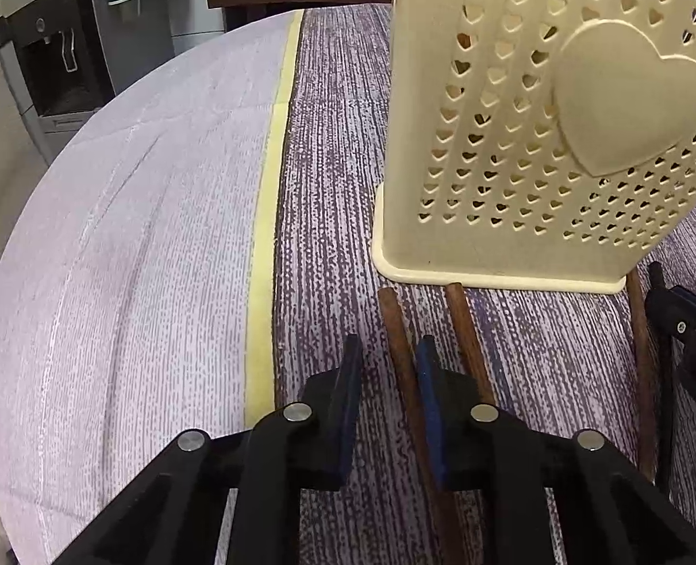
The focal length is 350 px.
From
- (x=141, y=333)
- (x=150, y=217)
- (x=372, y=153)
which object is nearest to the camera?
(x=141, y=333)

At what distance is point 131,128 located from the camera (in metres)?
0.216

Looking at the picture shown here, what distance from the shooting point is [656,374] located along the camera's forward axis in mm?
115

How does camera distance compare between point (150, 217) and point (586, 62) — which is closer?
point (586, 62)

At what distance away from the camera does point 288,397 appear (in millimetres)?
122

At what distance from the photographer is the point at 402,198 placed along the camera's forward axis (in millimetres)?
112

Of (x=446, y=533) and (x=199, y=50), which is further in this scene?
(x=199, y=50)

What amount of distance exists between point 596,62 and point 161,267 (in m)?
0.180

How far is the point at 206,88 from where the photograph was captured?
23.7cm

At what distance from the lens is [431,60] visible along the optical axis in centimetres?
6.7

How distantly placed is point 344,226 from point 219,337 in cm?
7.6

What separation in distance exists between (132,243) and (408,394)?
151mm

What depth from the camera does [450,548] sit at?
92 millimetres

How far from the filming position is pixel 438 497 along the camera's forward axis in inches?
4.02

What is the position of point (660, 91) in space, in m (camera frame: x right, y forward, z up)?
(0.080, 0.054, 0.049)

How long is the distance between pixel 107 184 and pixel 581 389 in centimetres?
28.2

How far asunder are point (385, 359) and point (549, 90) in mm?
105

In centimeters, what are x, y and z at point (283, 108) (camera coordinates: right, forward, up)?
(-4.6, 21.8, 11.7)

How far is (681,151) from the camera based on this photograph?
6.8 cm

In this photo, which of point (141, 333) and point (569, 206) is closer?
point (569, 206)

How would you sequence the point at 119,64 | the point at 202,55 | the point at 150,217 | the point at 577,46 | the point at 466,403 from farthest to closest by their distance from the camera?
1. the point at 119,64
2. the point at 202,55
3. the point at 150,217
4. the point at 466,403
5. the point at 577,46

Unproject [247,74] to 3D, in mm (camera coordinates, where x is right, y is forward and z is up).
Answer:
(-87, 244, 165)

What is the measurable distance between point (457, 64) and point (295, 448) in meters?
0.096
